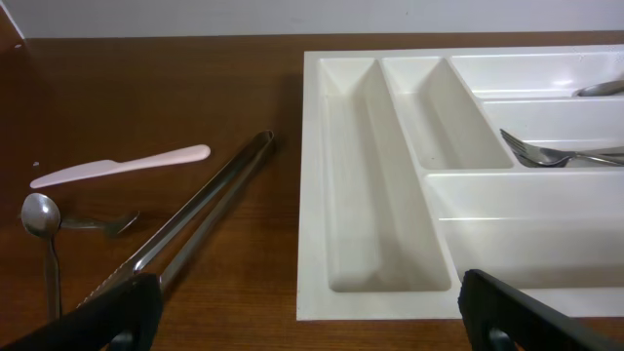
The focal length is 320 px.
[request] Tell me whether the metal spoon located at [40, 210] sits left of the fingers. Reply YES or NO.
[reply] YES
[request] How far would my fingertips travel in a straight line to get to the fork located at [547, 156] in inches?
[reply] Straight-line range from the fingertips to the fork located at [547, 156]: 13.4 inches.
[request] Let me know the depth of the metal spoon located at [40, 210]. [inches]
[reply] The camera sees the metal spoon located at [40, 210] at a depth of 10.5 inches.
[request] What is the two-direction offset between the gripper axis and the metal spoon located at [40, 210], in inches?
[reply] The sideways and vertical offset from the gripper's axis to the metal spoon located at [40, 210] is 9.1 inches left and 2.8 inches down.
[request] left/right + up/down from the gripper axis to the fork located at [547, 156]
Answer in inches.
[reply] To center the fork located at [547, 156] on the tool axis, the gripper moves 9.6 inches right and 2.1 inches down.
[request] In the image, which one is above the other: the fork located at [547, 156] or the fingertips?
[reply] In the image, the fork located at [547, 156] is above the fingertips.
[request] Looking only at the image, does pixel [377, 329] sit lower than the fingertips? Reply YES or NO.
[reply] YES.
